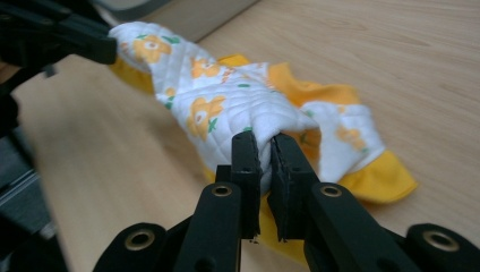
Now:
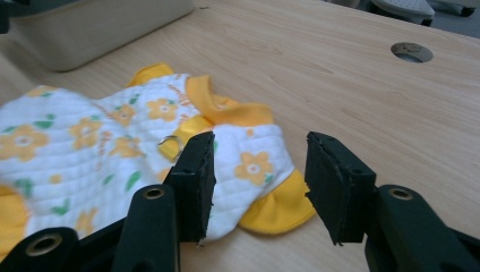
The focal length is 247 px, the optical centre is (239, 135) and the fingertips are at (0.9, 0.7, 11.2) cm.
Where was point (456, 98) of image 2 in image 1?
out of view
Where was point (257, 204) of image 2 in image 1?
[353, 176]
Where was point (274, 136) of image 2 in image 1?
[363, 116]
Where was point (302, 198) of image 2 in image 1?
[398, 175]
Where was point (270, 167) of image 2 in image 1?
[362, 143]
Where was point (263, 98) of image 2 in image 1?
[348, 77]
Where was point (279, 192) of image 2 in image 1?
[373, 167]
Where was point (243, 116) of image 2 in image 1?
[330, 96]
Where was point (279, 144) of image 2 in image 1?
[368, 124]
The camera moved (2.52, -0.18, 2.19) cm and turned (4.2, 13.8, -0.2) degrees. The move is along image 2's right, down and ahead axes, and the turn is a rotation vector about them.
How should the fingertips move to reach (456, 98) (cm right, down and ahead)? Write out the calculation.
Same point in image 1: out of view, so can't triangulate
Estimated depth: about 25.9 cm
Right of the camera: about 23.0 cm
Down from the camera: about -4.0 cm
Offset = (right, down, depth) - fingertips = (23.0, -4.0, 25.9) - (0.9, 0.7, 11.2) = (22.1, -4.7, 14.7) cm
If I closed now, would that point be between the fingertips? no
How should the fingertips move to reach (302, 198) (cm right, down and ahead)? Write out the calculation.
Same point in image 1: (398, 175)
Lens distortion: small
Without the rotation = (398, 175) rotated by (-4.2, -13.8, 0.2) degrees = (325, 189)
Parallax in x = 325 - 302 = 23 px
Pixels from centre = 325 - 239 = 86 px
Depth = (focal length * move right - pixels from centre * move ahead) / parallax = (247 * 2.52 - 86 * 2.19) / 23 = (622.44 - 188.34) / 23 = 434.1 / 23 = 18.9 cm
Right of the camera = (x - centre x) * depth / focal length = (302 - 239) * 18.9 / 247 = 4.8 cm
Down from the camera = (y - centre y) * depth / focal length = (198 - 135) * 18.9 / 247 = 4.8 cm
Offset = (right, down, depth) - fingertips = (4.8, 4.8, 18.9) - (0.9, 0.7, 11.2) = (3.9, 4.1, 7.7) cm
If I closed now, would that point be between the fingertips? no
